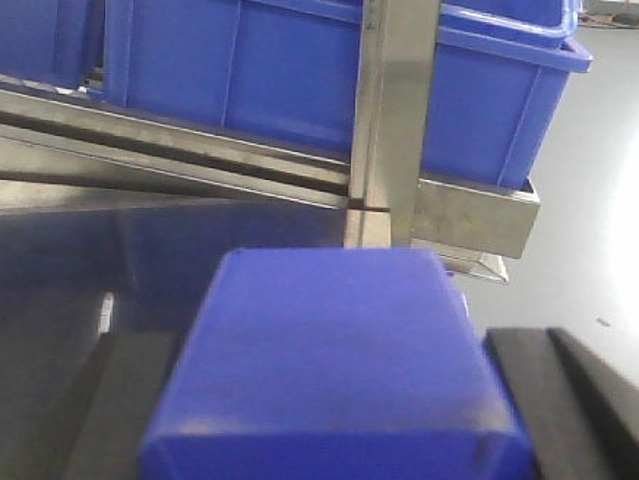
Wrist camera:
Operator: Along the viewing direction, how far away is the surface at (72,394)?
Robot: 0.098 m
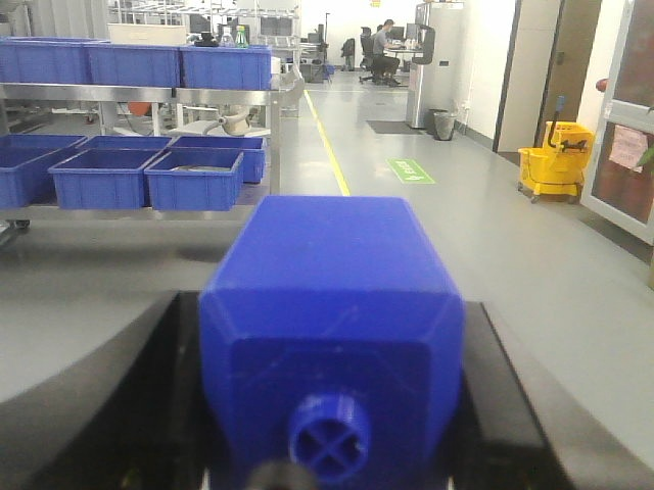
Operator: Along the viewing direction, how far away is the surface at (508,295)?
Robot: 2.343 m
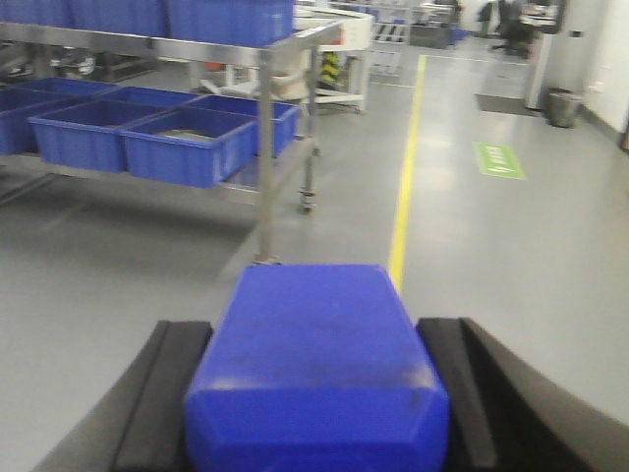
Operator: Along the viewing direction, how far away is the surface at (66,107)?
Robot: 2.084 m
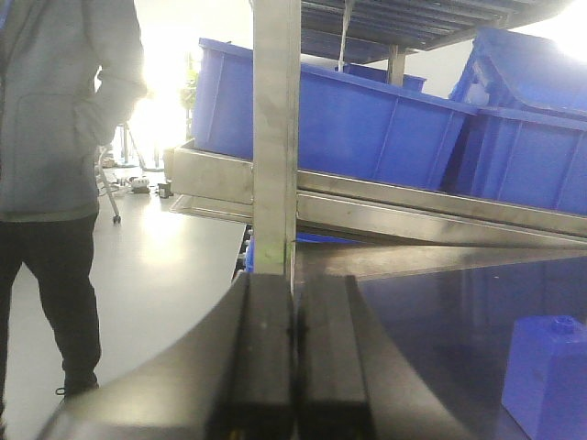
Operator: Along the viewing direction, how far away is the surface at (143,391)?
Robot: 0.066 m
